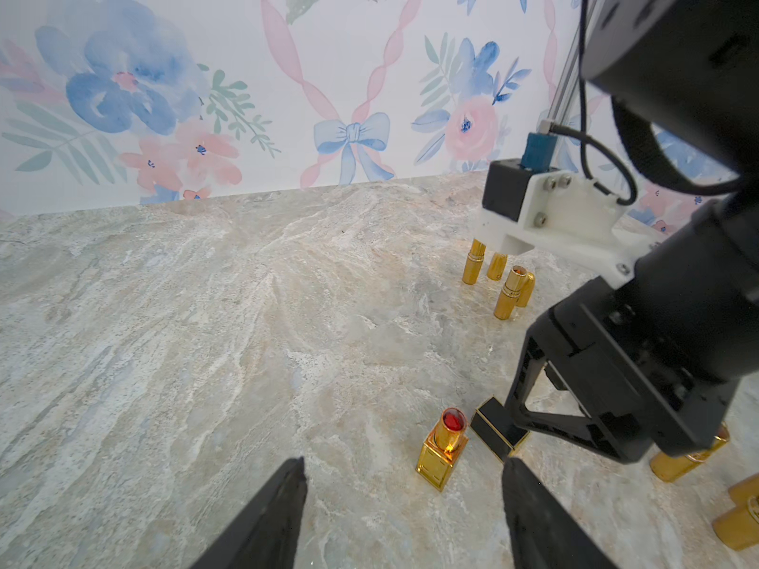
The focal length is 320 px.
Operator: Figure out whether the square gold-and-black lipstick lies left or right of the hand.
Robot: The lateral correction needed for the square gold-and-black lipstick is to the right.
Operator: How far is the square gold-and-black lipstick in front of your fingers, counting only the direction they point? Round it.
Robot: Only counting the approach direction, the square gold-and-black lipstick is forward of the fingertip plane by 3 in.
